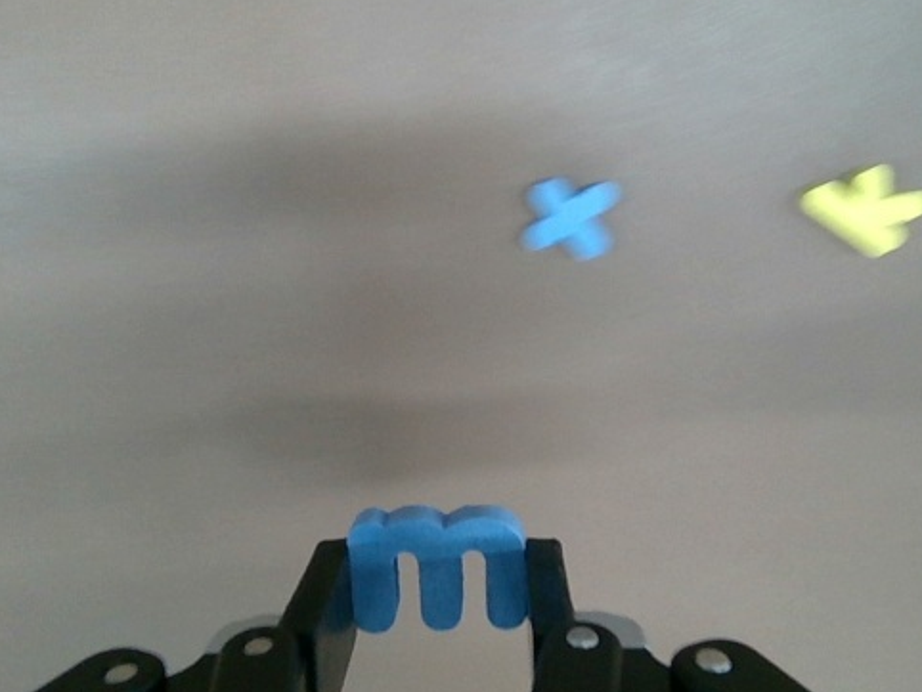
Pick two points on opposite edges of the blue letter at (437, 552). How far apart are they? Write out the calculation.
True size ≈ 2.5 cm
Opposite edges: (437, 509), (438, 629)
Apparent size = √((438 − 437)² + (629 − 509)²) = 120 px
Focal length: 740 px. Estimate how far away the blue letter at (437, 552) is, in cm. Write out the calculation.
Depth = focal length × true size ÷ apparent size = 740 × 2.5 ÷ 120 = 15.4 cm
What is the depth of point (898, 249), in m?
0.245
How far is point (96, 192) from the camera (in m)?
0.244
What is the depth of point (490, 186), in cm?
24.2
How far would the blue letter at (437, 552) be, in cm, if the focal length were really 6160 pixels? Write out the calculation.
Depth = focal length × true size ÷ apparent size = 6160 × 2.5 ÷ 120 = 128.3 cm
